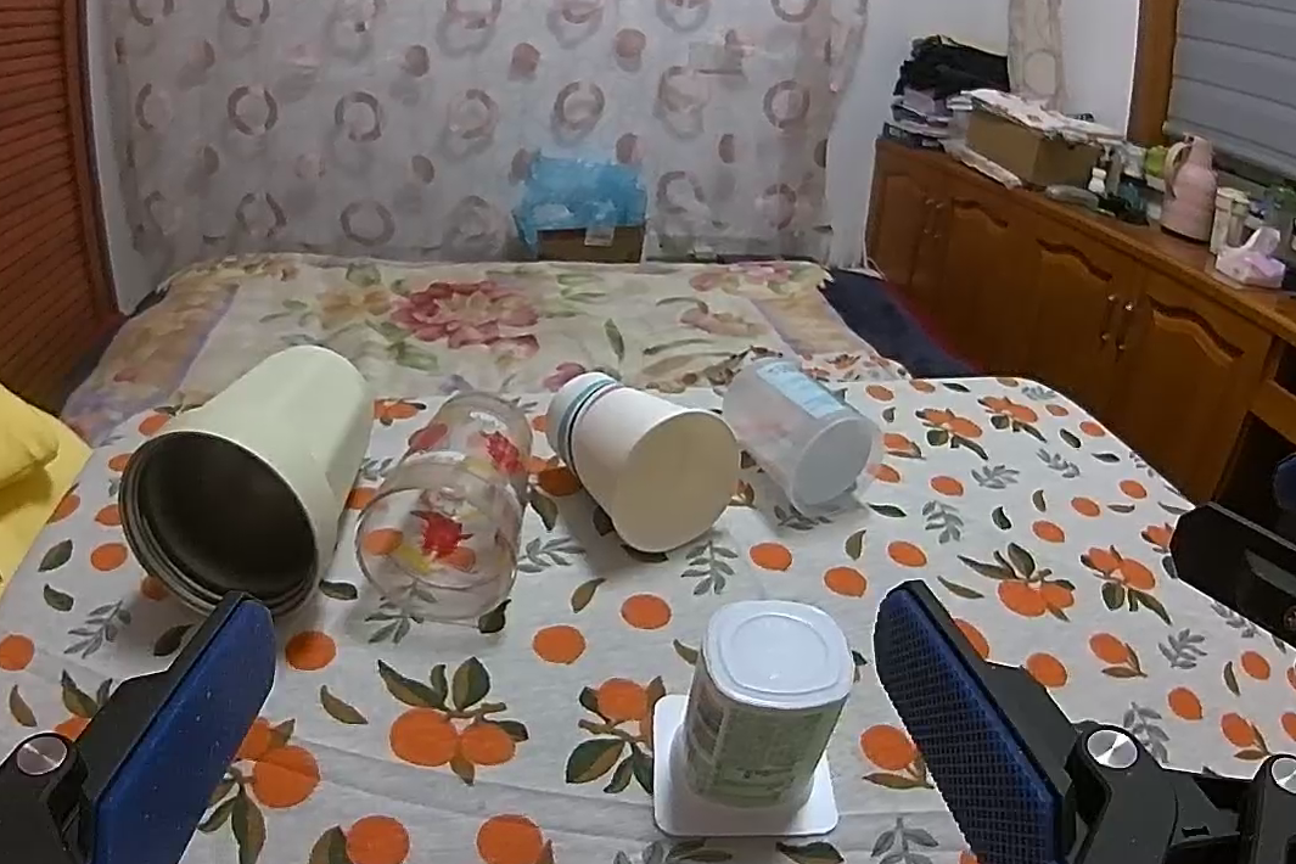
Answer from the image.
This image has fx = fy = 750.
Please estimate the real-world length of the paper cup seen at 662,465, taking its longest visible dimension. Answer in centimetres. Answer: It's 10 cm long.
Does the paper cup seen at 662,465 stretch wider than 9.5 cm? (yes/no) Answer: no
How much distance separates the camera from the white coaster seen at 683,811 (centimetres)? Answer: Roughly 22 cm from the viewpoint.
